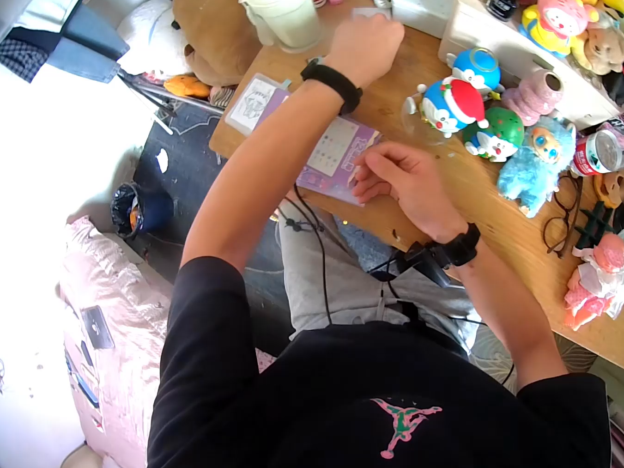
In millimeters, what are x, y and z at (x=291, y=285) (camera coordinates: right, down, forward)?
(-46, 115, 630)

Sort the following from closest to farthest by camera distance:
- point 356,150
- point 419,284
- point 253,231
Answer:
point 253,231 < point 356,150 < point 419,284

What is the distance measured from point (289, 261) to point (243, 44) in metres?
0.515

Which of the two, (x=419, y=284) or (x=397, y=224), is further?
(x=419, y=284)

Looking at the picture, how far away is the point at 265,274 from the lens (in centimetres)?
130.3

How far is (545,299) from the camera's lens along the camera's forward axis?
0.340m

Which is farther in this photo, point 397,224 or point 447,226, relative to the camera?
point 397,224

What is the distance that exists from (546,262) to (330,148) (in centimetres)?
38.2

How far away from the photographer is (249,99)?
17.22 inches

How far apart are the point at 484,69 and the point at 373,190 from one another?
0.214 meters

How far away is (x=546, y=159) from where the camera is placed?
282 mm

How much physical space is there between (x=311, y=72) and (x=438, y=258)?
0.901 feet

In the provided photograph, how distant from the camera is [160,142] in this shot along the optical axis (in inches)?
51.74

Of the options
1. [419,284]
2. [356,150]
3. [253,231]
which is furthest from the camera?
[419,284]

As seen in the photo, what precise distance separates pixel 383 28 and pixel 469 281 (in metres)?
0.348

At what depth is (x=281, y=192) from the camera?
307mm

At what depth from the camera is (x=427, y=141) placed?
375 millimetres

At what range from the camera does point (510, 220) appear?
0.349 meters

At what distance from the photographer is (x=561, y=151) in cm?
26.1

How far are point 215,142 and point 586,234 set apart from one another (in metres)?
0.655

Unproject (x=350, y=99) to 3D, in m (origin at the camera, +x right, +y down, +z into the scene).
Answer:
(0.039, -0.148, 0.286)

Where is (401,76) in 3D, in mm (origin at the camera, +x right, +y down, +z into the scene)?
(130, -245, 378)

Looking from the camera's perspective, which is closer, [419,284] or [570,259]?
[570,259]
